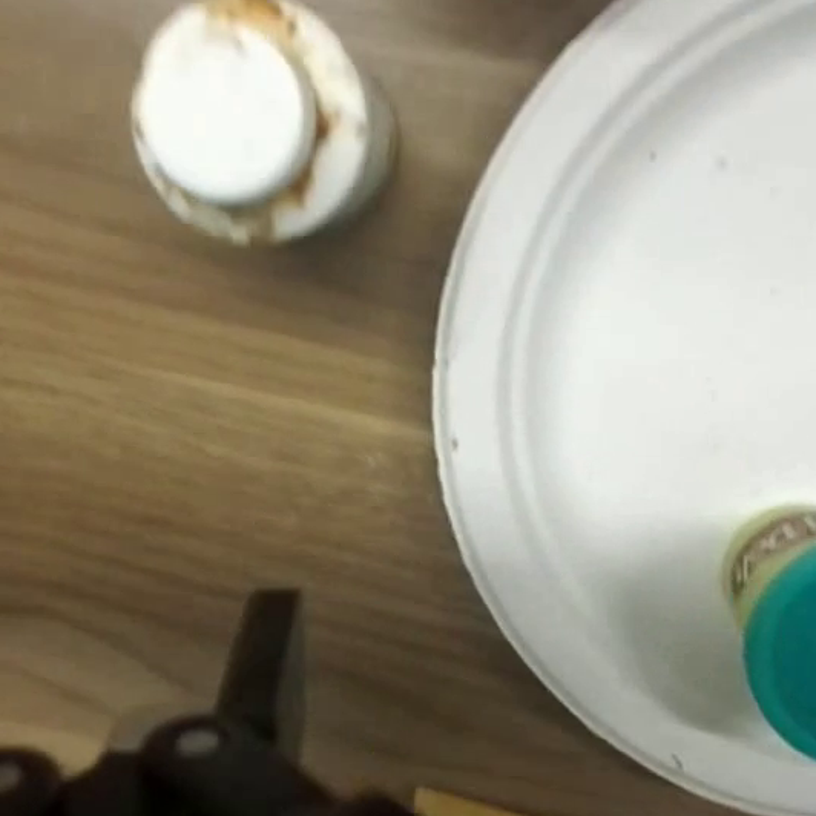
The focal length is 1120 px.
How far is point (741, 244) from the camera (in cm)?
26.8
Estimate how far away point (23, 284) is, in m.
0.28
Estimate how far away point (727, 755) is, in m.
0.28
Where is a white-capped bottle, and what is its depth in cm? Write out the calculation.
Location: (263, 121)
Opposite edges: (170, 17), (333, 223)
Span in pixels = sqrt((333 - 170)^2 + (223 - 17)^2) = 263 px
True span ≈ 4.3 cm
Distance from the camera = focal length * true span / span in pixels = 1120 * 4.3 / 263 = 18.3 cm
